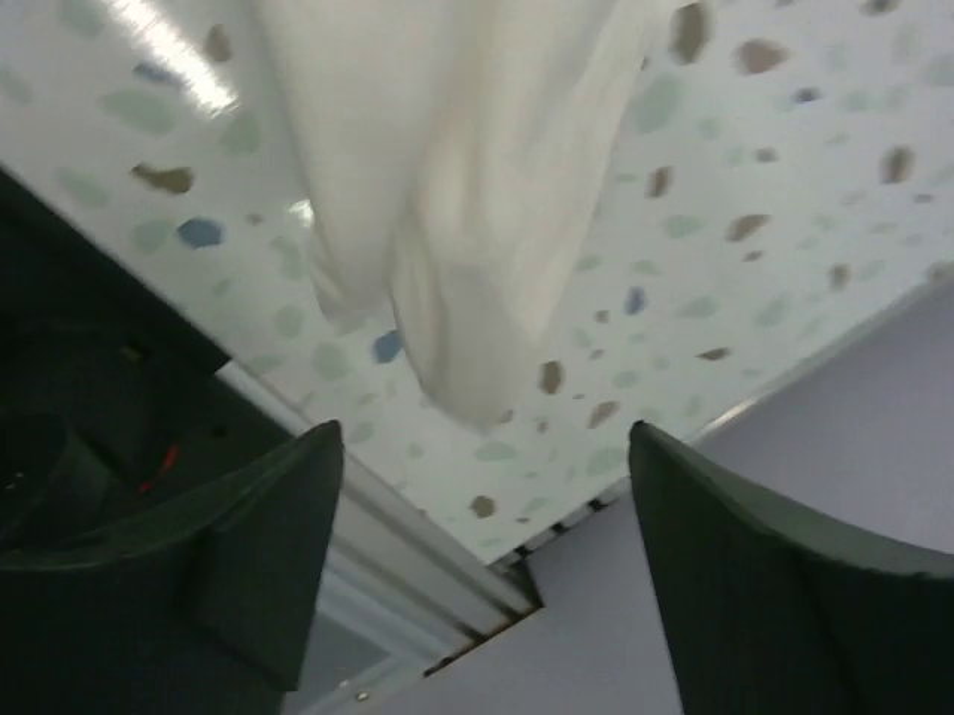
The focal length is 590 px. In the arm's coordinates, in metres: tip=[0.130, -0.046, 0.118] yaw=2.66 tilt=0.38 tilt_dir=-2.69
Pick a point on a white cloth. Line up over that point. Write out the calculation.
White cloth: pixel (455, 122)
Spot straight below the gripper: (424, 266)
Error right in the picture ≈ 0.013 m
Error up in the picture ≈ 0.057 m
Picture right, in the arm's axes = (cos(yaw), sin(yaw)) = (cos(2.66), sin(2.66)) = (-0.886, 0.463)
Picture up, in the arm's axes = (-sin(yaw), cos(yaw)) = (-0.463, -0.886)
Move = error right × picture right + error up × picture up = 0.013 × (-0.886, 0.463) + 0.057 × (-0.463, -0.886) = (-0.038, -0.044) m
New position = tip + move = (0.130, -0.046) + (-0.038, -0.044) = (0.092, -0.090) m
Length of the move = √((-0.038)² + (-0.044)²) = 0.058 m
Lined up to begin with (within 0.02 m)? 0.058 ≥ 0.02, so no
